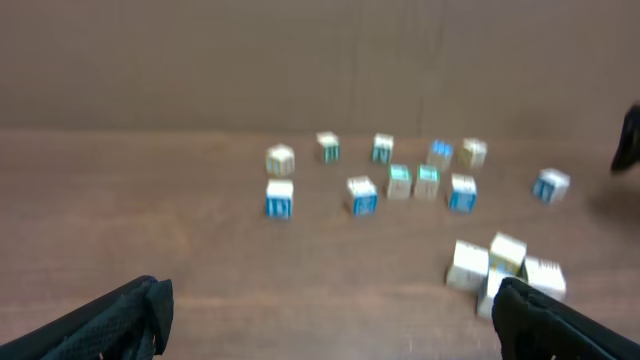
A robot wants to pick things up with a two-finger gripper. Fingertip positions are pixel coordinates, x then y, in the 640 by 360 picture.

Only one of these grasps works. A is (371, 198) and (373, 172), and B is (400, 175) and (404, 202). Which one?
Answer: B

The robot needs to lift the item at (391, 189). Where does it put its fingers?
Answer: [[376, 176], [402, 202]]

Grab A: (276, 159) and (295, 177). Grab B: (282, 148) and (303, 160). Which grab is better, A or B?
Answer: A

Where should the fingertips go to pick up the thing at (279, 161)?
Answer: [[259, 168], [300, 168]]

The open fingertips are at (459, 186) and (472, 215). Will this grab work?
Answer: Yes

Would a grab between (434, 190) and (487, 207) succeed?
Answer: No

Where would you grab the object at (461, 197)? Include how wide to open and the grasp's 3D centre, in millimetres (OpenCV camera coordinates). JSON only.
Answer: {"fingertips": [[437, 200], [482, 204]], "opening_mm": 61, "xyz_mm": [185, 28, 432]}

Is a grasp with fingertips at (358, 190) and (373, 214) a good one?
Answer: Yes

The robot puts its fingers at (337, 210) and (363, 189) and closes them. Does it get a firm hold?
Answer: Yes

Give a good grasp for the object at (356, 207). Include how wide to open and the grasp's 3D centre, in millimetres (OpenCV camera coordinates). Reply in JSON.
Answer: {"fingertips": [[343, 187], [367, 221]], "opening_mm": 78, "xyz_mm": [42, 28, 416]}

